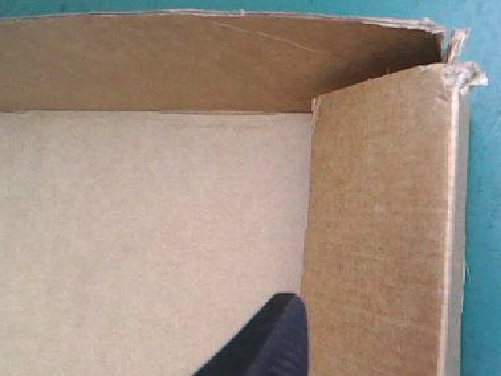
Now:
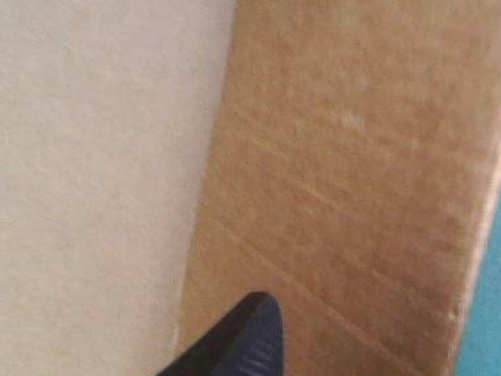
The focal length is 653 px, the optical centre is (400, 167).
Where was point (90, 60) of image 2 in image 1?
[178, 202]
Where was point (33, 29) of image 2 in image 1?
[149, 182]
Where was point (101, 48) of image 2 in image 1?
[185, 195]
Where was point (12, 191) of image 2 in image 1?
[120, 282]
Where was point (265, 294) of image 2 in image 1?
on the gripper
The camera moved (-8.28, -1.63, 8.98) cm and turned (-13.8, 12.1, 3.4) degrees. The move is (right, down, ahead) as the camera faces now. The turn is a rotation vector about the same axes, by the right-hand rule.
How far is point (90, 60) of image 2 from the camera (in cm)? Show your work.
Match in image 1: (178, 202)
Lens distortion: small
With the camera's turn undone = (178, 202) rotated by (13.8, -12.1, -3.4) degrees = (2, 57)
Parallax in x = 2 - 90 = -88 px
Pixels from centre = 2 - 400 = -398 px
Depth = (focal length × move right - pixels from centre × move ahead) / parallax = (653 × (-8.28) - (-398) × 8.98) / (-88) = (-5406.84 - (-3574.04)) / (-88) = -1832.8 / (-88) = 20.8 cm
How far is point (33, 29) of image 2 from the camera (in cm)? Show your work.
Match in image 1: (149, 182)
Lens distortion: small
With the camera's turn undone = (149, 182) rotated by (13.8, -12.1, -3.4) degrees = (-38, 36)
Parallax in x = -38 - 33 = -71 px
Pixels from centre = -38 - 400 = -438 px
Depth = (focal length × move right - pixels from centre × move ahead) / parallax = (653 × (-8.28) - (-438) × 8.98) / (-71) = (-5406.84 - (-3933.24)) / (-71) = -1473.6 / (-71) = 20.8 cm
